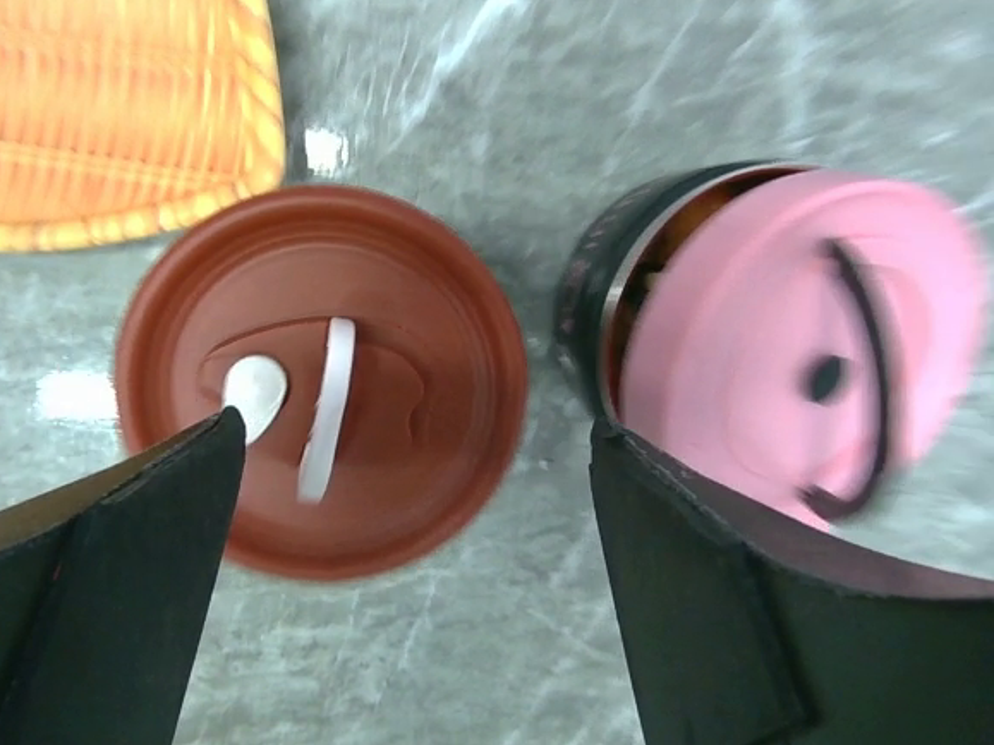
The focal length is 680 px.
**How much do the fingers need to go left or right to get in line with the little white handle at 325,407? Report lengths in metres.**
left by 0.024

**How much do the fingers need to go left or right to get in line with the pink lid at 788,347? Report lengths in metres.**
right by 0.109

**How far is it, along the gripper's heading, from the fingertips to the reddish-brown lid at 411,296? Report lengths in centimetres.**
4.9

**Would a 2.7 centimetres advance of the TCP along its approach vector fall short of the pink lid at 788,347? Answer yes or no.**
Yes

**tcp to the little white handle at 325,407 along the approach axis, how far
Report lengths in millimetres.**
16

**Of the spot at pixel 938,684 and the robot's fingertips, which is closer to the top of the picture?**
The robot's fingertips

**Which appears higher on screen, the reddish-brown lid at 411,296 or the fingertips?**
The reddish-brown lid at 411,296

